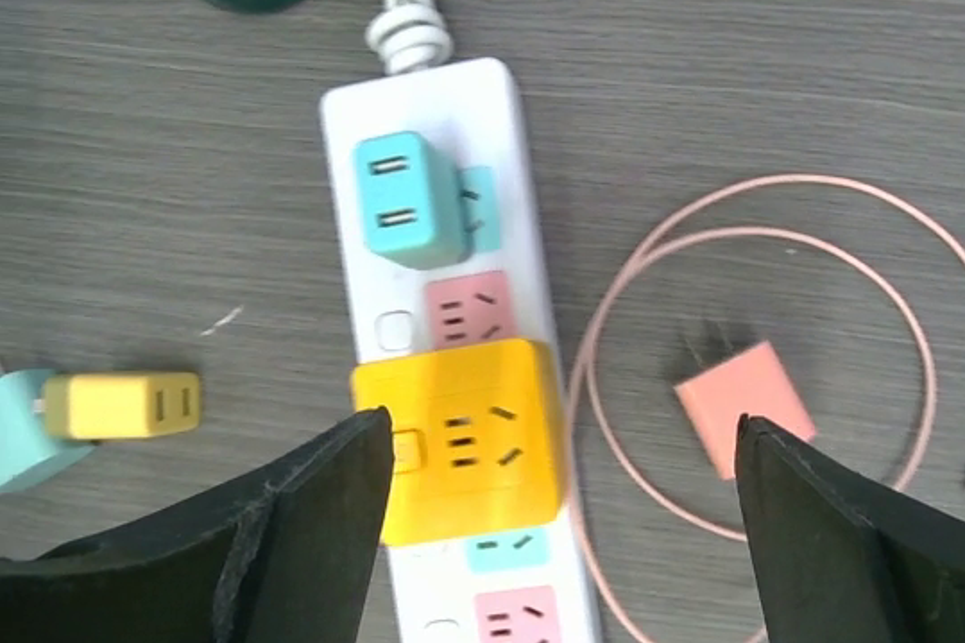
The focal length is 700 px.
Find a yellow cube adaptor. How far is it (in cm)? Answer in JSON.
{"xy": [477, 420], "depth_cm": 21.7}
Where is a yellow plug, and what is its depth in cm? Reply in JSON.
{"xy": [95, 407], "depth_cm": 28.1}
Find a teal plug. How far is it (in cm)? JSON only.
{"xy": [31, 455], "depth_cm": 29.8}
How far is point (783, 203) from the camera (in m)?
0.295
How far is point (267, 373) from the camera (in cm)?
31.6
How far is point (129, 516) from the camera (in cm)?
32.3
